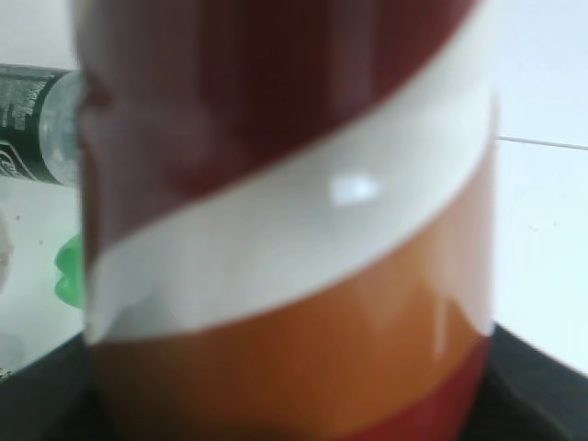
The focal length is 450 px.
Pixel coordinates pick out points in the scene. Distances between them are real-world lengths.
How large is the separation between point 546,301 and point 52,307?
387 mm

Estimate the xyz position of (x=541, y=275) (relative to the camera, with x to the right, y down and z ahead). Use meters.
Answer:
(0.204, 0.059, 0.378)

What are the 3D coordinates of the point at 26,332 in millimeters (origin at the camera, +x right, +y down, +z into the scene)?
(-182, 87, 307)

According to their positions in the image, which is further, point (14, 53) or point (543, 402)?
point (14, 53)

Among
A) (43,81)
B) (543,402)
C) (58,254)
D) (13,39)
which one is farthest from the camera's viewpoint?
(58,254)

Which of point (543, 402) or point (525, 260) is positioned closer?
point (543, 402)

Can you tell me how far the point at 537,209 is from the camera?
37.2 cm

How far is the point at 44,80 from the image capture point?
200 millimetres

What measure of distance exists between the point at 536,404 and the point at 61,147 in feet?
0.653

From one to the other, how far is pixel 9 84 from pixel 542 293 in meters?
0.398

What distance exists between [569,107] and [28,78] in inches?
14.50

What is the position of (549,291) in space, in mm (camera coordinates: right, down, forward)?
(211, 73, 378)

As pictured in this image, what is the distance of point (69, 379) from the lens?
0.071 meters

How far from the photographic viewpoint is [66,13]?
0.285 metres

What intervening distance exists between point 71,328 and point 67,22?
8.68 inches

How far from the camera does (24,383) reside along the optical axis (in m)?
0.069

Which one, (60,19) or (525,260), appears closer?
(60,19)

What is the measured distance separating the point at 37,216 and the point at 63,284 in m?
0.053

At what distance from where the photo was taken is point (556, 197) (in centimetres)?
36.8

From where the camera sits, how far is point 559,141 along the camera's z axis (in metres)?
0.362

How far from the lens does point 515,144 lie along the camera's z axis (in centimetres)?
36.9

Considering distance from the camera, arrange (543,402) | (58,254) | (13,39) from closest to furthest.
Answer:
(543,402), (13,39), (58,254)

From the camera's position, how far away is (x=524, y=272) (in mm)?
380
